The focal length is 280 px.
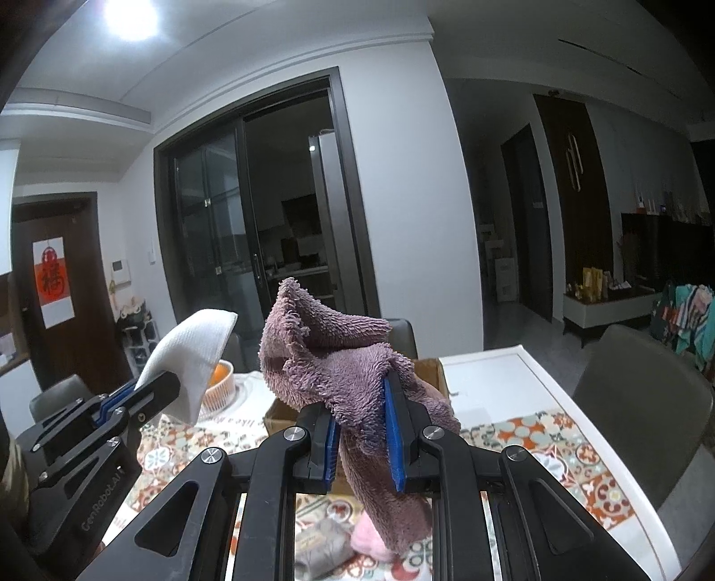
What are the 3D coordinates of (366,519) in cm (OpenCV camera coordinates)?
(0.6, 23.8, 24.3)

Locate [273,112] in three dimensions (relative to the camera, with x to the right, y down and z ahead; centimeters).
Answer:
(-60.8, -135.4, 148.5)

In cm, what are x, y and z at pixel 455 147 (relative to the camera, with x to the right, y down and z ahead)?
(50.6, -86.9, 124.8)

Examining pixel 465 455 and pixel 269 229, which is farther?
pixel 269 229

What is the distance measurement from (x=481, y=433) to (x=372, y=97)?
1.63 m

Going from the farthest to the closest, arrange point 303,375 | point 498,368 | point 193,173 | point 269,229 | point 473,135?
point 269,229
point 473,135
point 193,173
point 498,368
point 303,375

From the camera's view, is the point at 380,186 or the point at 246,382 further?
the point at 380,186

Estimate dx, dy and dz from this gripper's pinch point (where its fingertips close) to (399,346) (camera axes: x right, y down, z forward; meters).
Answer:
(0.102, 0.069, 0.620)

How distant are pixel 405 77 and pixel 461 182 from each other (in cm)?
72.6

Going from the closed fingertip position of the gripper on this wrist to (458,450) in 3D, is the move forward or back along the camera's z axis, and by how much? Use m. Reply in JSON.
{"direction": "back", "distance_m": 0.062}

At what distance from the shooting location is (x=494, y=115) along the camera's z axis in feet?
7.56

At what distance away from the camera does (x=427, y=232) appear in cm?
139.7

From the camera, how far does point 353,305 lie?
1.73 m

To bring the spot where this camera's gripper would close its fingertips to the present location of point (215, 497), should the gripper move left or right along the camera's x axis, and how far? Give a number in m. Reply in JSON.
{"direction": "left", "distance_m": 0.038}

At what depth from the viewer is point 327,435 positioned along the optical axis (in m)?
0.08

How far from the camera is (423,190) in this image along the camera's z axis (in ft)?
4.39

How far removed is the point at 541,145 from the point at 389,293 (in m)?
2.13

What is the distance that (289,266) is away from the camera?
12.560 feet

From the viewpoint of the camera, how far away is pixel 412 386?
0.405ft

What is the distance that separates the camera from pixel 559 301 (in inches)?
86.15

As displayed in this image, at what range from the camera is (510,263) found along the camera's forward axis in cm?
313.3

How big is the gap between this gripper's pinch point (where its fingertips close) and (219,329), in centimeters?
9.2

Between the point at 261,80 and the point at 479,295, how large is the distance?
193.1 cm

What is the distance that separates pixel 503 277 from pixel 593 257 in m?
1.37

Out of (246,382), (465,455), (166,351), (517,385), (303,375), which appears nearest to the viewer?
(465,455)

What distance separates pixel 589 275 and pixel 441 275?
1515 millimetres

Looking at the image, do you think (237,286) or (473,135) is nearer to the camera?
(237,286)
